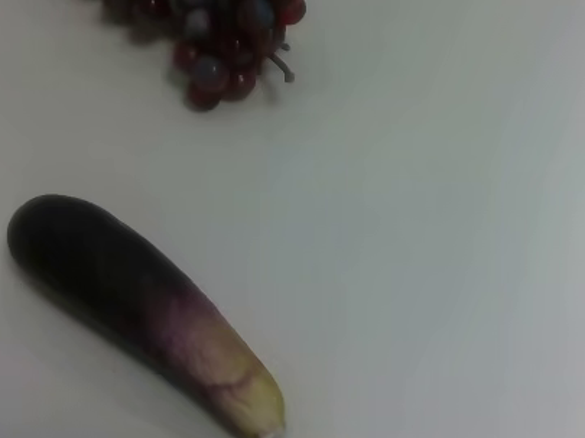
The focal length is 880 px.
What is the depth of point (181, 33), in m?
0.501
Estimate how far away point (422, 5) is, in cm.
51.7
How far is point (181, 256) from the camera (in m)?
0.425
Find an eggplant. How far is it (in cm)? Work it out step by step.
Pixel: (88, 260)
Endpoints: (129, 349), (184, 274)
Size in the image = √((184 - 129)² + (349 - 274)²) = 93 px
Actual size ≈ 3.9 cm
Depth = focal length × actual size / size in the image = 880 × 3.9 / 93 = 36.9 cm
